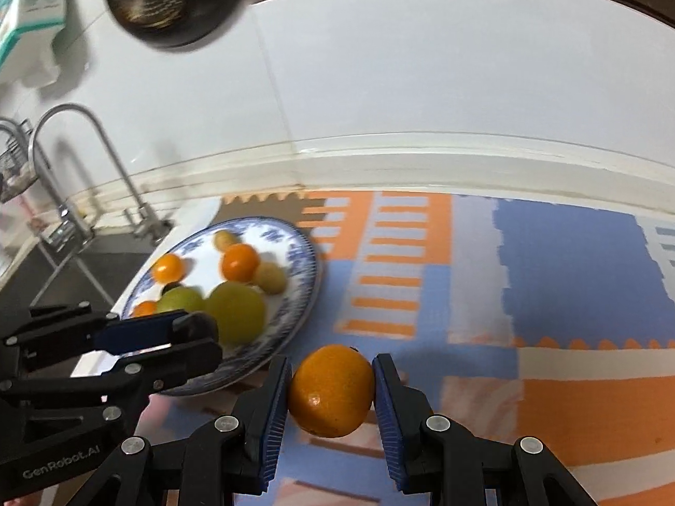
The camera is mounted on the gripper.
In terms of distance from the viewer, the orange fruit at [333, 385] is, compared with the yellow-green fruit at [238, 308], closer.
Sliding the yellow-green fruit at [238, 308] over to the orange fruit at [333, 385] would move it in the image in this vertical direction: down.
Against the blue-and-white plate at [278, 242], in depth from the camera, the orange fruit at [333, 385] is closer.
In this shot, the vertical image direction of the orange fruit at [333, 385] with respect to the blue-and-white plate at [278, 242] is down.
